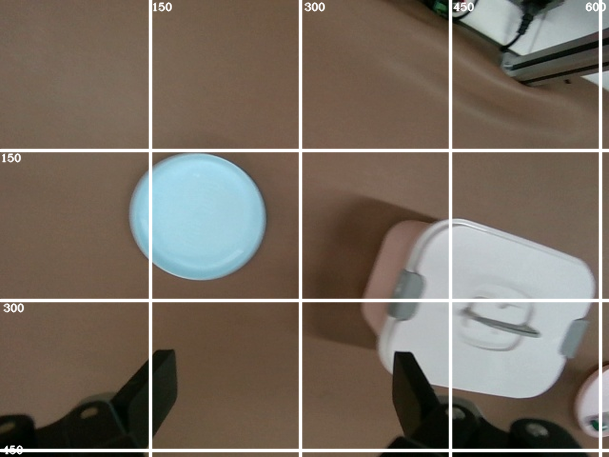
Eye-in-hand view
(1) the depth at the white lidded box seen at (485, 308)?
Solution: 20.7 inches
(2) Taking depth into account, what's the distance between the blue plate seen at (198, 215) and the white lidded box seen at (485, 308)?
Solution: 17.3 inches
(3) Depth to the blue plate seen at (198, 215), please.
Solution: 21.6 inches
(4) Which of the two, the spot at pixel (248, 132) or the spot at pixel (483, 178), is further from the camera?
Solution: the spot at pixel (483, 178)
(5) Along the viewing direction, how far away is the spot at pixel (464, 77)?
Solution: 23.9 inches
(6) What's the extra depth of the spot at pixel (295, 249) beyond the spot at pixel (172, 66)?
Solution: 3.7 inches
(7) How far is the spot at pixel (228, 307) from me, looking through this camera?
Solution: 23.3 inches
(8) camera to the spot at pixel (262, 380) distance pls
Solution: 24.9 inches
